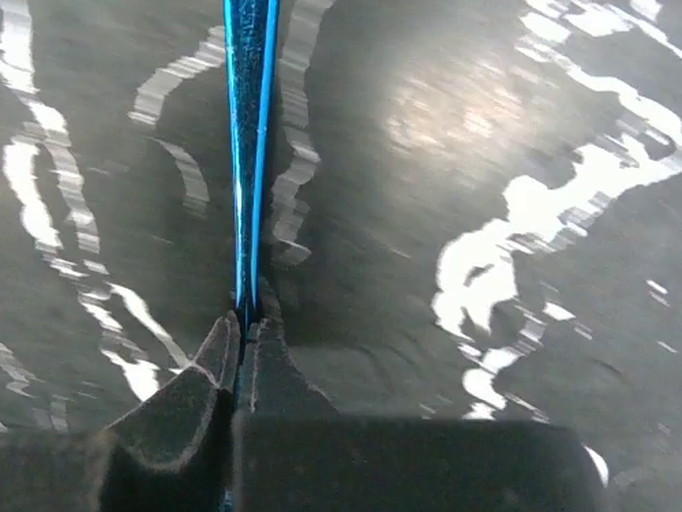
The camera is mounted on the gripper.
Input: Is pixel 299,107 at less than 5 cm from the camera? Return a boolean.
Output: false
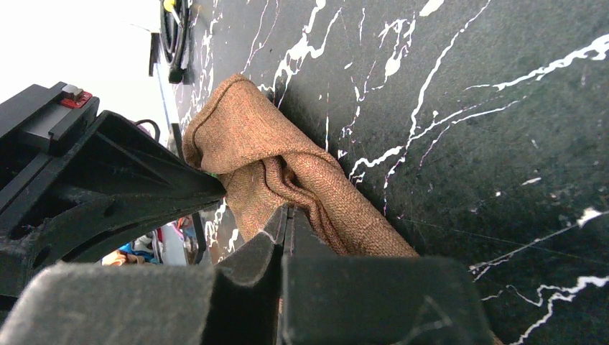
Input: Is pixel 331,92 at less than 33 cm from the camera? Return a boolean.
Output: true
